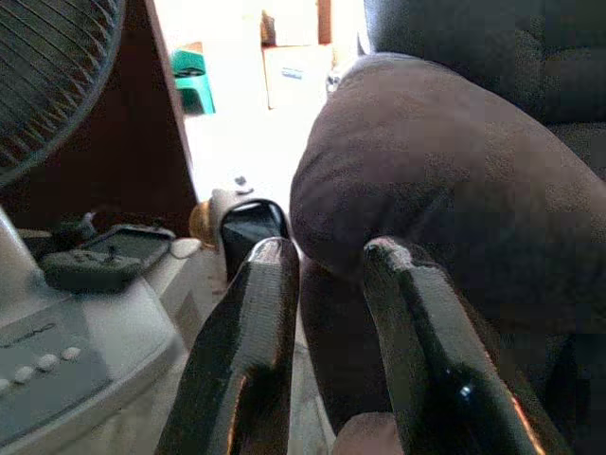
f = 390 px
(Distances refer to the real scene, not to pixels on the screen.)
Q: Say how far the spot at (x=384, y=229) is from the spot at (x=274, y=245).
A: 6in.
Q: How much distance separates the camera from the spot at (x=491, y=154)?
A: 10in.
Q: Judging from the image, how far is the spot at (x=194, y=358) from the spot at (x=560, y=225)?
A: 10in.
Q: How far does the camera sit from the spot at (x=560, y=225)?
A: 9in.
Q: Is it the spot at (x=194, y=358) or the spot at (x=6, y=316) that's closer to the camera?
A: The spot at (x=194, y=358).
